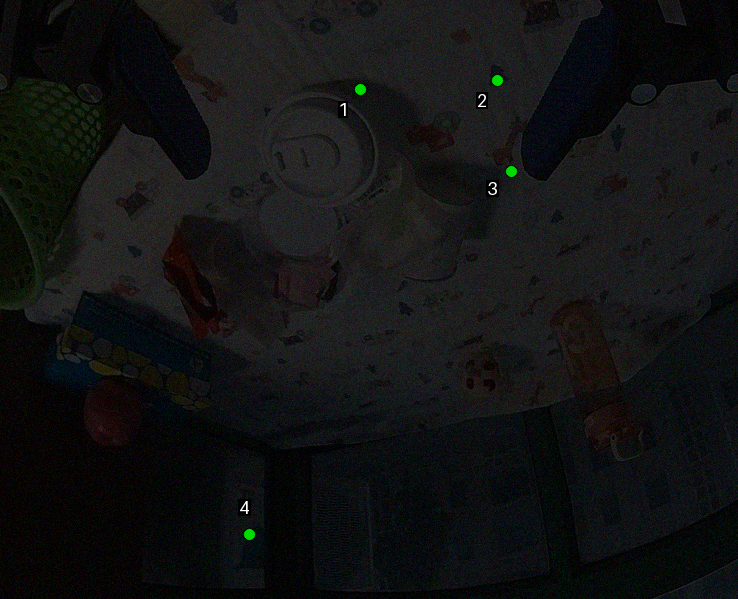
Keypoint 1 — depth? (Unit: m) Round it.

0.25 m

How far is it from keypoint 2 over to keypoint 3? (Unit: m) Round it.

0.10 m

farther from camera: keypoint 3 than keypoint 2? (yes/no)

Yes

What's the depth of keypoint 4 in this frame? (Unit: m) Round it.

0.99 m

